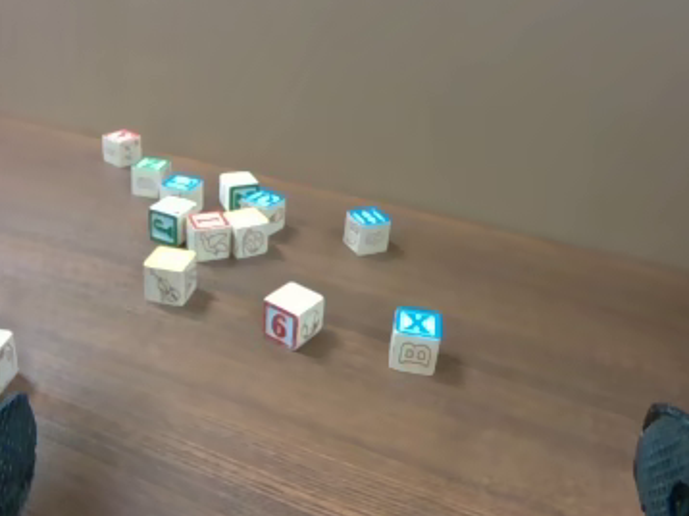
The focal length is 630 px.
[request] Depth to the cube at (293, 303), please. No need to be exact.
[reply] Around 0.41 meters.
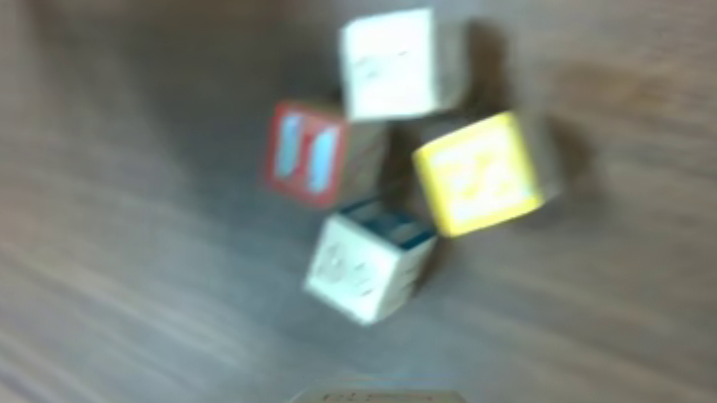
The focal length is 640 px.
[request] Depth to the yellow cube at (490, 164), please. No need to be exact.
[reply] Around 0.19 meters.
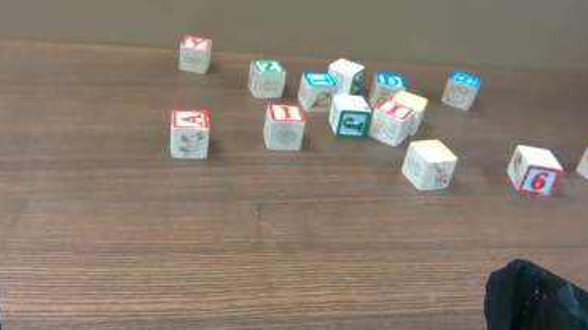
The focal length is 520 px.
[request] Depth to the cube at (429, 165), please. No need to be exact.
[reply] Around 0.42 meters.
